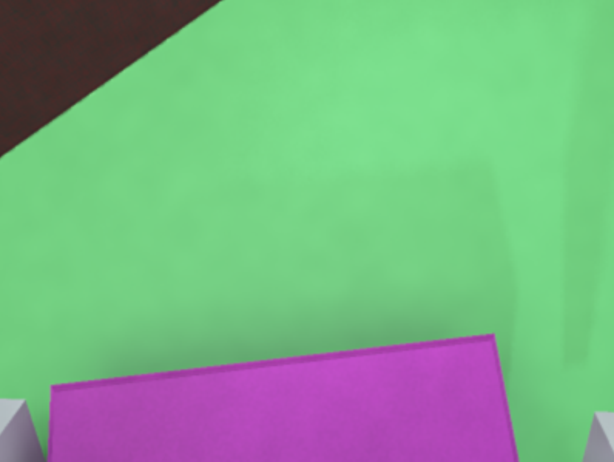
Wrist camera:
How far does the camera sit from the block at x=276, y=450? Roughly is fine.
Looks like 11 cm.
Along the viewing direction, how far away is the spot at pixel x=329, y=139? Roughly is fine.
The spot at pixel x=329, y=139 sits about 14 cm away.
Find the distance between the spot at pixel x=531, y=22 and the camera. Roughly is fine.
Looks like 15 cm.
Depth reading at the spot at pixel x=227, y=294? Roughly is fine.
I'd estimate 13 cm.
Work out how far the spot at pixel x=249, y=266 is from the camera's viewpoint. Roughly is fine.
About 14 cm from the camera.
